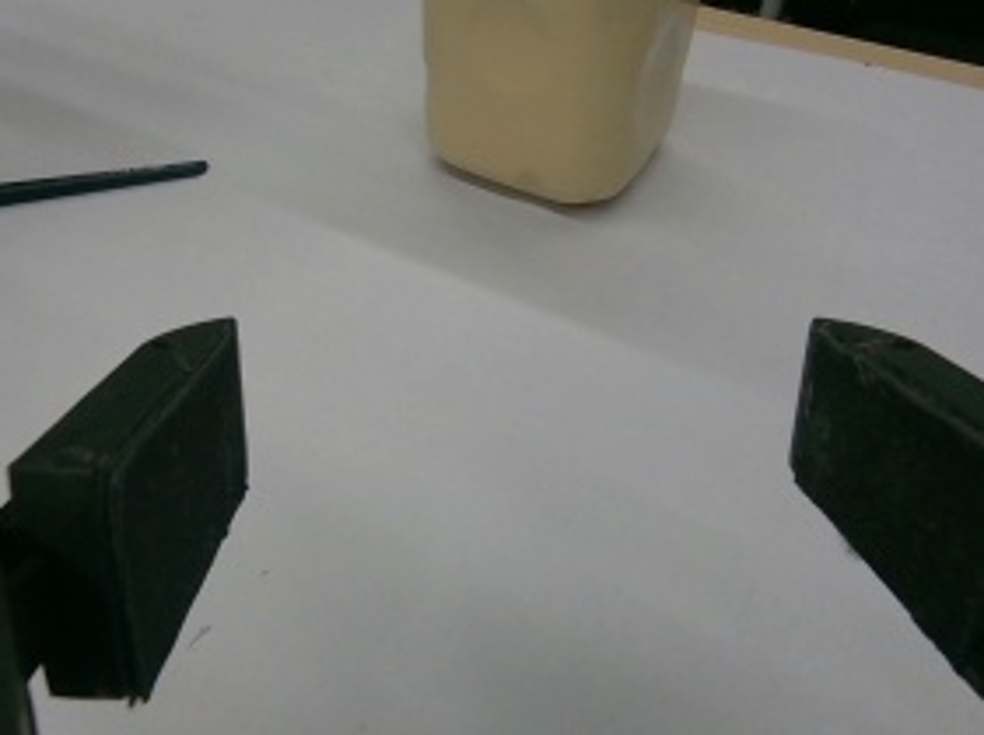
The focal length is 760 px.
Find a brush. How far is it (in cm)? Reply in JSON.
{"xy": [1, 197], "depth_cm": 28.3}
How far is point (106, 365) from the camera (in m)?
0.226
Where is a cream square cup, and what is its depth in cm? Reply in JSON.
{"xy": [562, 36], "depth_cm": 23.7}
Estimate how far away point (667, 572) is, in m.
0.181
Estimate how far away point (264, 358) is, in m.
0.230
